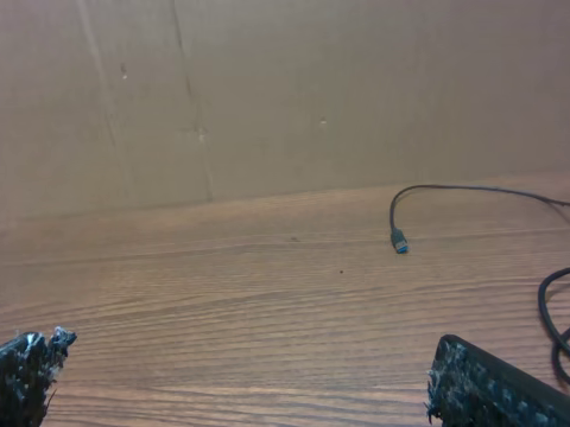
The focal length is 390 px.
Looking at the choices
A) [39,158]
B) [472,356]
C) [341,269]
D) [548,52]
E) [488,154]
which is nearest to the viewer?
[472,356]

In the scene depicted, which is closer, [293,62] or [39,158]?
[293,62]

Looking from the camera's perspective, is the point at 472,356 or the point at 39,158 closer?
the point at 472,356

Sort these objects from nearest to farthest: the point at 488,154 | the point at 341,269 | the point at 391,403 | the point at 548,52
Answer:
the point at 391,403 → the point at 341,269 → the point at 548,52 → the point at 488,154

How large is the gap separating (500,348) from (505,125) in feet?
1.232

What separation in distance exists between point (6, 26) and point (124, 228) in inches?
14.07

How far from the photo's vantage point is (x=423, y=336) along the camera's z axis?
33.7 centimetres

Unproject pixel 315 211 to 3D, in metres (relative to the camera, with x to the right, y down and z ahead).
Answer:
(0.043, -0.003, 0.568)

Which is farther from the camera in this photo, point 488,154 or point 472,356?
point 488,154

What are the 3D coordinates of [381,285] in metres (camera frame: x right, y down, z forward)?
(0.097, 0.073, 0.404)

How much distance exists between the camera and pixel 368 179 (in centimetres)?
62.3

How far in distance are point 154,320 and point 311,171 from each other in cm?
34.2

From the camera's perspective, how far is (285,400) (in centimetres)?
29.3

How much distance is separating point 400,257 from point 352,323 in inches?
4.71

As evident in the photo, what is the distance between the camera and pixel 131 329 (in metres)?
0.381

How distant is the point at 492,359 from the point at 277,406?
24.2cm

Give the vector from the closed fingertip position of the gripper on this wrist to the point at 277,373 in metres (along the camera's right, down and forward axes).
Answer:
(0.003, 0.096, 0.222)

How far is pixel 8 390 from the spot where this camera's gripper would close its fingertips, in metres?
0.051

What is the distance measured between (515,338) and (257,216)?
0.353 m

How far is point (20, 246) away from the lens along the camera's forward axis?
58.4cm

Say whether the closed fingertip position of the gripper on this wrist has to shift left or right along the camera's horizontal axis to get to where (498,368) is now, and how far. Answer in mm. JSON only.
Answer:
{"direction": "right", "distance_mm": 50}

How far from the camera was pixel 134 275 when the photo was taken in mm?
470

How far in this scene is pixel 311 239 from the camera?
50.0 cm

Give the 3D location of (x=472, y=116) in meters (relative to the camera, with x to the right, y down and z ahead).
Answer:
(0.265, -0.138, 0.574)

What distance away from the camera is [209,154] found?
2.029 ft

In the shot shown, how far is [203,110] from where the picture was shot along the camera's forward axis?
1.932 feet

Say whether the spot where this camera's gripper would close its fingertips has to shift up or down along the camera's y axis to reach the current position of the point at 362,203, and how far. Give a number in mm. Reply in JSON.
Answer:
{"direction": "up", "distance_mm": 49}
